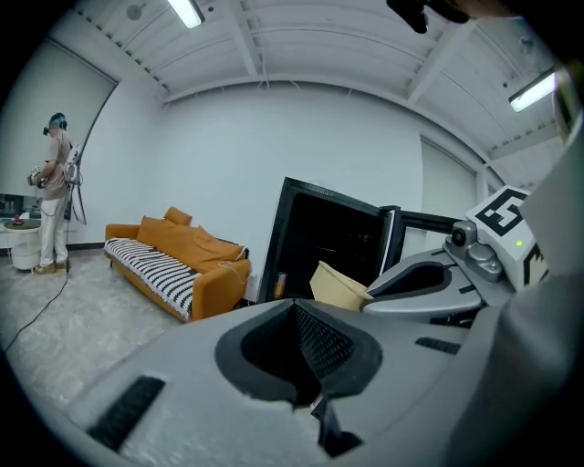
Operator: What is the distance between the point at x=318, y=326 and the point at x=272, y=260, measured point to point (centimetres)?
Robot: ~28.2 centimetres
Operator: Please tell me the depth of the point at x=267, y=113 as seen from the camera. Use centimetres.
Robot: ~124.5 centimetres
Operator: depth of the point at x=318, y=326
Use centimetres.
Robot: ~7.3 centimetres
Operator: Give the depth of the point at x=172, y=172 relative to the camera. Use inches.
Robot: ~52.9 inches
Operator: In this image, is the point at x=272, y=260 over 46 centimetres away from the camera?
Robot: no
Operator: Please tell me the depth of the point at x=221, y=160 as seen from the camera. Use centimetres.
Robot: ~127.9 centimetres
